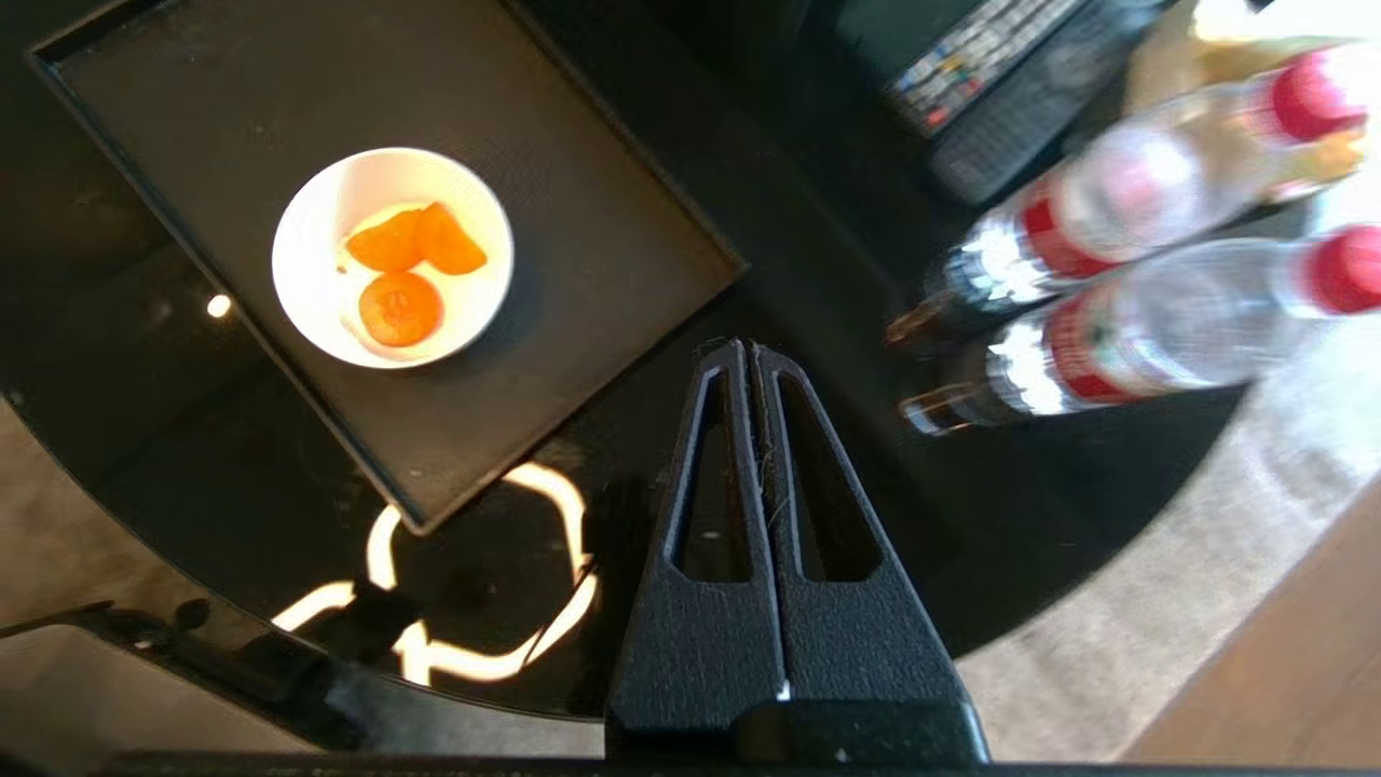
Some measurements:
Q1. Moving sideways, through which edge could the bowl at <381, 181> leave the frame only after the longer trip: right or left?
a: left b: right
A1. b

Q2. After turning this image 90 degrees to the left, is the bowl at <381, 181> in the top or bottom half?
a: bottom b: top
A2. a

